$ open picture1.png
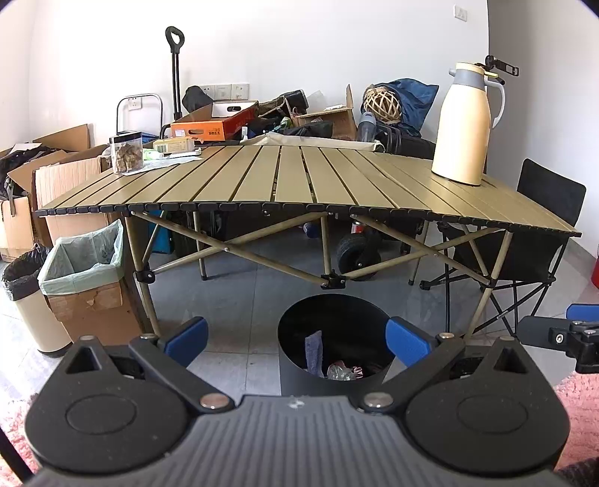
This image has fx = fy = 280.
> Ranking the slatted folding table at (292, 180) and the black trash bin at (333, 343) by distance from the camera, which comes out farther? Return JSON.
{"value": "black trash bin"}
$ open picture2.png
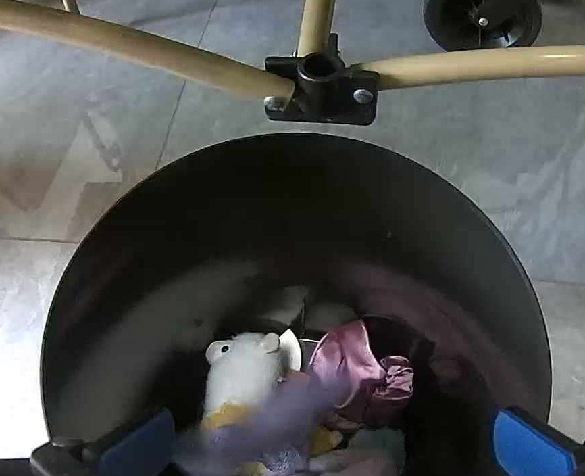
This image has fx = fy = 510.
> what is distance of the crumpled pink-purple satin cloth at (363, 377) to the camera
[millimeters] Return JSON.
{"value_mm": 374}
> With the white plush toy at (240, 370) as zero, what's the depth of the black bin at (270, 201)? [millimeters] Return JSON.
{"value_mm": -100}
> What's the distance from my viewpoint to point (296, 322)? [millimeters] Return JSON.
{"value_mm": 411}
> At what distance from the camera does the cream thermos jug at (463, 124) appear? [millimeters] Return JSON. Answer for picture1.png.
{"value_mm": 540}
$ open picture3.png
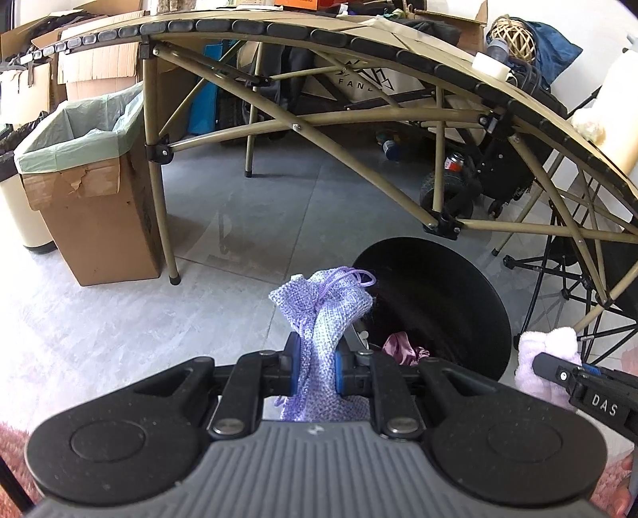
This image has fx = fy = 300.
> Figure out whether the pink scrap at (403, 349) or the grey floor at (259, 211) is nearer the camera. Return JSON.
{"value": "pink scrap"}
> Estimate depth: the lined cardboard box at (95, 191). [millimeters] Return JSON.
{"value_mm": 354}
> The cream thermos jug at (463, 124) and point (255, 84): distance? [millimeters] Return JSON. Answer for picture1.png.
{"value_mm": 1073}
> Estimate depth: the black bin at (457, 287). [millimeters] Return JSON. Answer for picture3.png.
{"value_mm": 398}
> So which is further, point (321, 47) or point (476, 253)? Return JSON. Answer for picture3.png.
{"value": "point (476, 253)"}
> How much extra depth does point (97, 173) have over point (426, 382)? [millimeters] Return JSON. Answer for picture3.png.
{"value_mm": 256}
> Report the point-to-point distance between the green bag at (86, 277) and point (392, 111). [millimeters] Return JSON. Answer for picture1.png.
{"value_mm": 1348}
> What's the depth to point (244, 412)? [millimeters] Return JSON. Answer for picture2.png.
{"value_mm": 351}
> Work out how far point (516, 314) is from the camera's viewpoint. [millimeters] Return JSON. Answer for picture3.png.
{"value_mm": 716}
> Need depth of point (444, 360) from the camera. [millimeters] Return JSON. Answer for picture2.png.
{"value_mm": 320}
